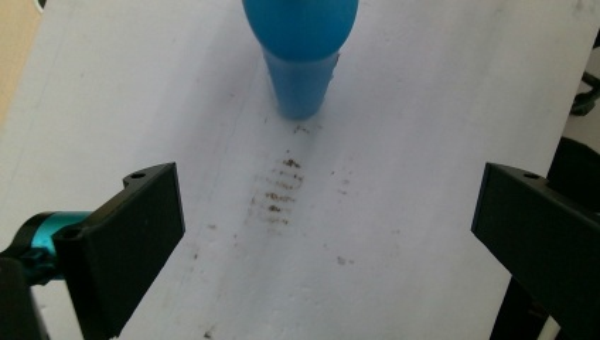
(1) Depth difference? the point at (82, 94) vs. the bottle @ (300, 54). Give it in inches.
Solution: About 6.1 in
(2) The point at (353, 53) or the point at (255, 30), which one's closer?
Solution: The point at (255, 30)
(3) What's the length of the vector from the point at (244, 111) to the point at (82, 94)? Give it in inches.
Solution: About 6.0 in
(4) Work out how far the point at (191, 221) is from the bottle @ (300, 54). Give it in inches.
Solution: About 8.3 in
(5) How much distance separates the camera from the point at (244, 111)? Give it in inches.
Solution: About 11.4 in
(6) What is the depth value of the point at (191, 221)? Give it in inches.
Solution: About 11.4 in
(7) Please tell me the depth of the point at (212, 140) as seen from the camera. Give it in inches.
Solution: About 11.4 in
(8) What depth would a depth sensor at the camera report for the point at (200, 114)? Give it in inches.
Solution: About 11.4 in
